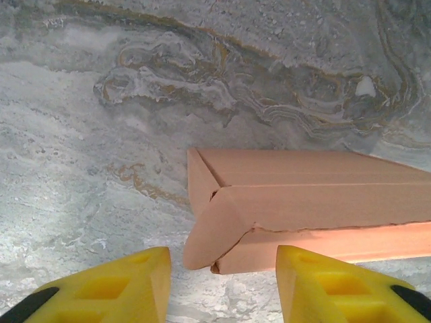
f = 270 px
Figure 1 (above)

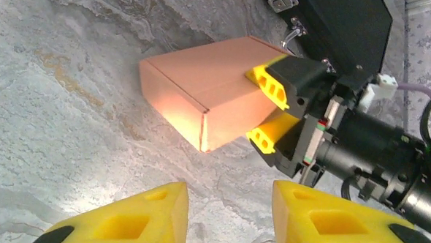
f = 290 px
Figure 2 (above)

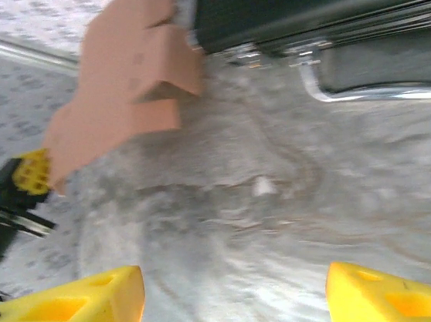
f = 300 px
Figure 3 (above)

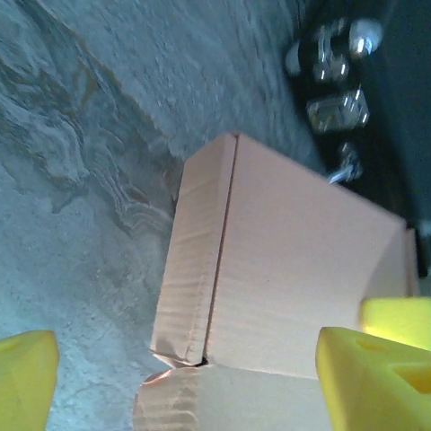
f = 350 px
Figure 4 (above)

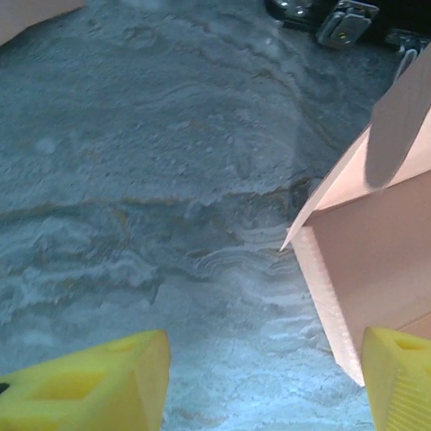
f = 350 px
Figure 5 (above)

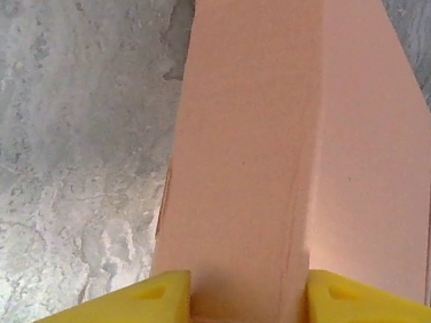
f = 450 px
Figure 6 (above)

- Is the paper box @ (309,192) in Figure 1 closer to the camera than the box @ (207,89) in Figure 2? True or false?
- true
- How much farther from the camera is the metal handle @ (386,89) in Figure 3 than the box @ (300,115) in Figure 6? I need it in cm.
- 9.3 centimetres
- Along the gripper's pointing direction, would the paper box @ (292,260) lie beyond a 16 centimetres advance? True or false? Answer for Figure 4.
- false
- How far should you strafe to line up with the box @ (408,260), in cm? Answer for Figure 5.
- right by 10.6 centimetres
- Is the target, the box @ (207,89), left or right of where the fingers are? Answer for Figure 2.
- left
